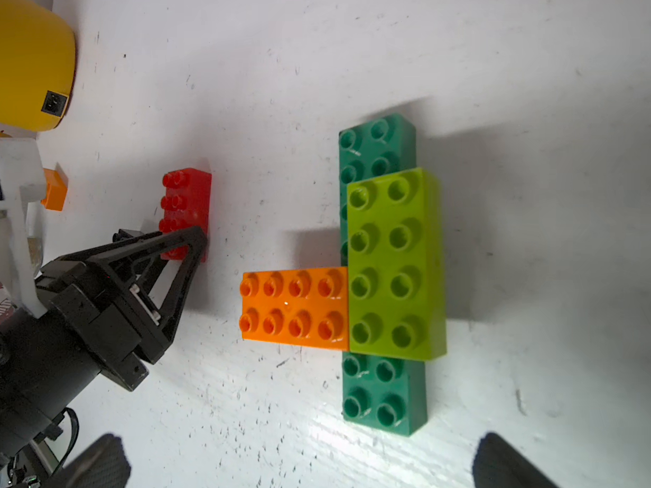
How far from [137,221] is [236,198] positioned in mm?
147

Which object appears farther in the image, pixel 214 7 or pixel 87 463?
pixel 214 7

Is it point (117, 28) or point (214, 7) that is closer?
point (214, 7)

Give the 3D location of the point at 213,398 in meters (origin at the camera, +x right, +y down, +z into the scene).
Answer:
(-0.080, 0.102, 0.244)

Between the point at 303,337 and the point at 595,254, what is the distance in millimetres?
112

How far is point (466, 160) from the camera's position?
16.0 centimetres

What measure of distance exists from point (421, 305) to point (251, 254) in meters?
0.135

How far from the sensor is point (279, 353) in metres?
0.212

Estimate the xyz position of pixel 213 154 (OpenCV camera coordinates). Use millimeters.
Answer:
(-86, -64, 268)

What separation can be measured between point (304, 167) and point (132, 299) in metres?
0.123

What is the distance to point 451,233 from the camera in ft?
0.527

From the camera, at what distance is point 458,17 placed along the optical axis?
0.167 meters

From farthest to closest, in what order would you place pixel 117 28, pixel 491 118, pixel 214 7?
pixel 117 28
pixel 214 7
pixel 491 118

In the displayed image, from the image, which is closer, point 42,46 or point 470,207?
point 470,207

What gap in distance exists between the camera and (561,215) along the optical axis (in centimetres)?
13.9

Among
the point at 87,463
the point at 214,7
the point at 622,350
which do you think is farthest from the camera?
the point at 214,7

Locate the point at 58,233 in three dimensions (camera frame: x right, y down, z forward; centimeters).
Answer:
(-36.8, -1.3, 46.2)

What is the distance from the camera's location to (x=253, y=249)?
0.232 m

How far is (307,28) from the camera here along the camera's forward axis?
221 mm

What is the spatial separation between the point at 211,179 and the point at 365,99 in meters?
0.133

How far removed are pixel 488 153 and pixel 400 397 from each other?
0.101 metres

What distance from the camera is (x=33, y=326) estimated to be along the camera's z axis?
0.180m

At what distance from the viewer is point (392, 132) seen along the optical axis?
15.7cm
